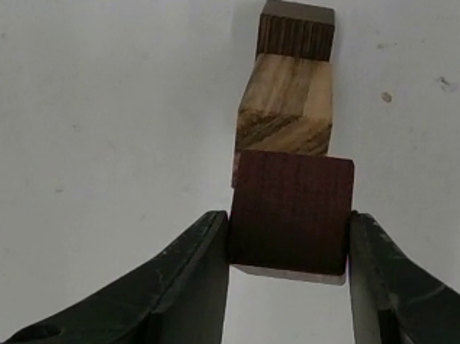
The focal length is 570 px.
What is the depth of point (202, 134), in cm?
27.5
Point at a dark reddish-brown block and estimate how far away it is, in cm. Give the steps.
Pixel: (293, 198)
Edges: (231, 207), (347, 219)
Size in the image = √((347 − 231)² + (219 − 207)²) = 117 px
Physical size ≈ 2.9 cm
Depth = focal length × physical size / size in the image = 570 × 2.9 / 117 = 14.1 cm
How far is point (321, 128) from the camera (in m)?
0.18
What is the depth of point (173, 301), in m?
0.09
